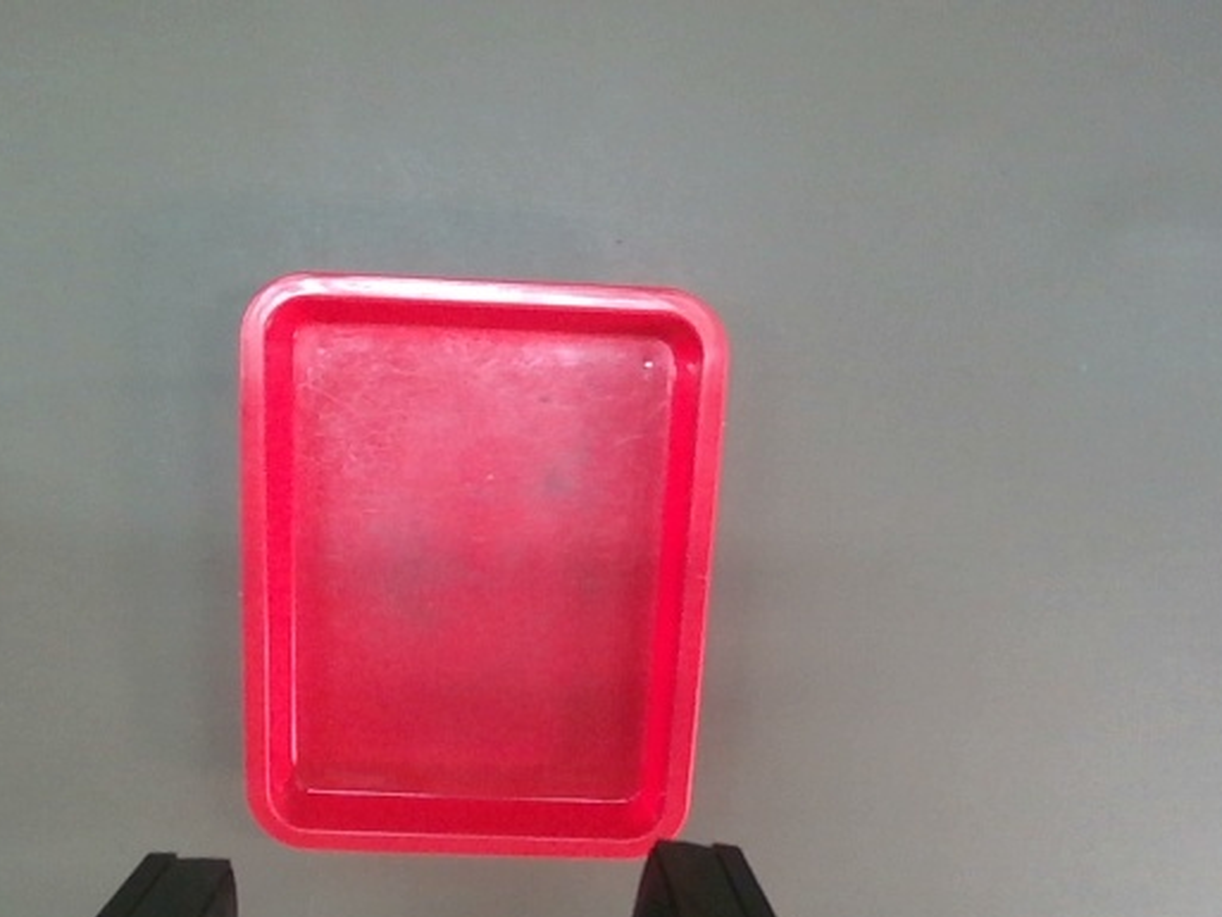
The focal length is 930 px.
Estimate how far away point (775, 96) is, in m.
0.50
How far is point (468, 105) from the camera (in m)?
0.50
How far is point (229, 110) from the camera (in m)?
0.50
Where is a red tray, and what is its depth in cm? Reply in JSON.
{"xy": [482, 458], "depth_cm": 53.6}
